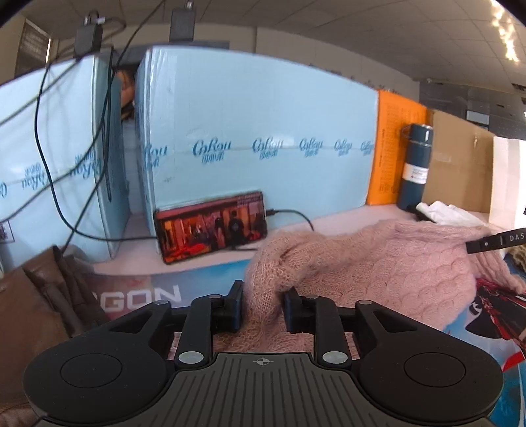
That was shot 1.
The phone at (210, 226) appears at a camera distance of 32.2 cm.
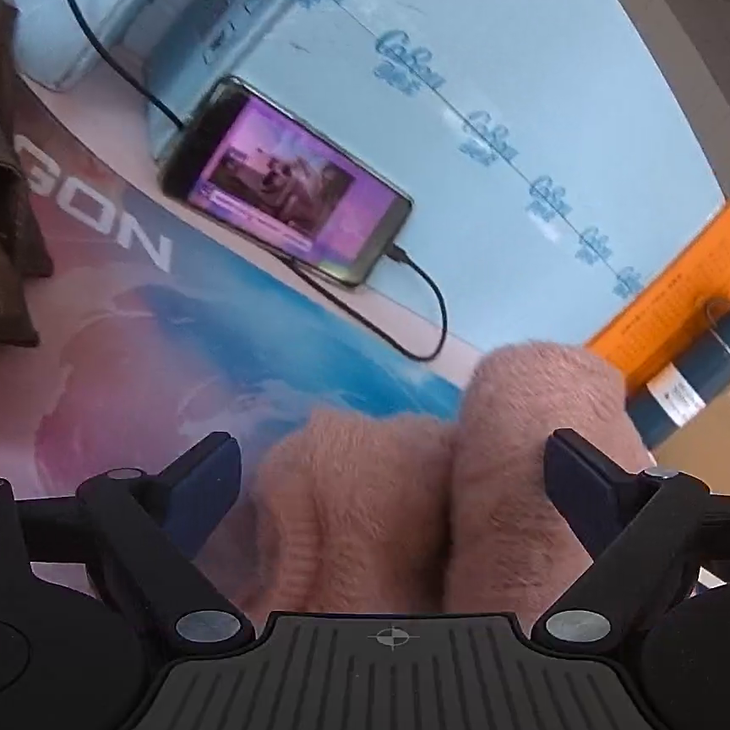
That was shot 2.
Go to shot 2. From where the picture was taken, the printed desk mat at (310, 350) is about 31.5 cm away.
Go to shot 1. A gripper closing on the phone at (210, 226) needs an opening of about 6.9 cm.
